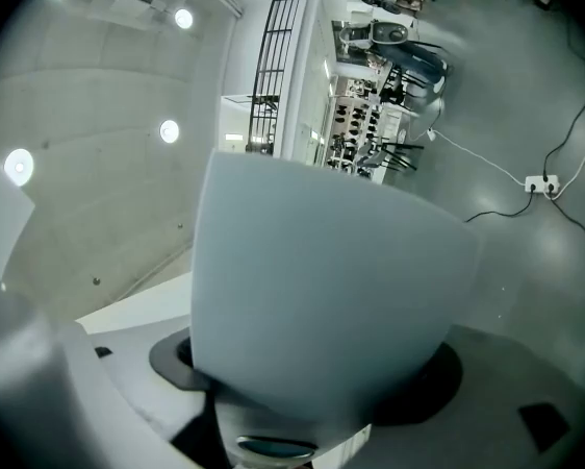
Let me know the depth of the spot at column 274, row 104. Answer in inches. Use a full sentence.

In camera coordinates, the spot at column 274, row 104 has a depth of 126.7 in.

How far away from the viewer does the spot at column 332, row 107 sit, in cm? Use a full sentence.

The spot at column 332, row 107 lies at roughly 384.2 cm from the camera.

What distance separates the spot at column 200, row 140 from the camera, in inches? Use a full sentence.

The spot at column 200, row 140 has a depth from the camera of 128.1 in.

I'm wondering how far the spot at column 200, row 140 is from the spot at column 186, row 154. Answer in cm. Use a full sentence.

Between the spot at column 186, row 154 and the spot at column 200, row 140, the distance is 55.2 cm.

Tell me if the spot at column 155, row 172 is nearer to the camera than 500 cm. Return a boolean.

True

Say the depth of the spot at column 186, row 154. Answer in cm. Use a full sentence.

The camera is separated from the spot at column 186, row 154 by 305.0 cm.

